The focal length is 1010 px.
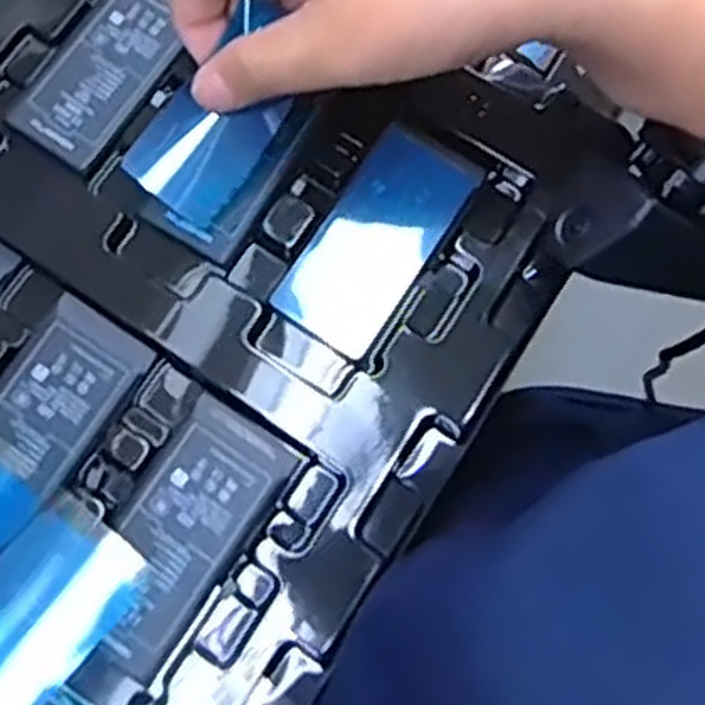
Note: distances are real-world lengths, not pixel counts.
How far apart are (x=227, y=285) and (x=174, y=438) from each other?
0.164 feet

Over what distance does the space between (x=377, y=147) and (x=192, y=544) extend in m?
0.137

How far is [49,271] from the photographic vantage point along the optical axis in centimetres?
31.7

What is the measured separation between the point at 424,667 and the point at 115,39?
0.737ft

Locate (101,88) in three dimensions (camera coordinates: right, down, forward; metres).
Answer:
(-0.086, -0.091, 0.331)

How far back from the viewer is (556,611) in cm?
19.9

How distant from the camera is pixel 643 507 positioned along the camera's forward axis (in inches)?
7.86

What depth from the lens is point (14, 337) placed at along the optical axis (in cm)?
31.4

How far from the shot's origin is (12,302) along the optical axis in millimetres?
316

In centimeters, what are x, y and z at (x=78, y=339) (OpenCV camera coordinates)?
(-8.7, -0.5, 31.5)

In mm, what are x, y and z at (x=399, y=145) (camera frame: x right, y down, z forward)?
(15, -69, 328)

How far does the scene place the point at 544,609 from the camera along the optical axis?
202 millimetres

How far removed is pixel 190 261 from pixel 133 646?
11.5cm

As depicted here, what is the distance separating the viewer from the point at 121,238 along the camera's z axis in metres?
0.319

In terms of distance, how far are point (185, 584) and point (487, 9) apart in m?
0.184

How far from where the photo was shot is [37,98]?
32.8 cm

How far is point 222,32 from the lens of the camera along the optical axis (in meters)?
0.302
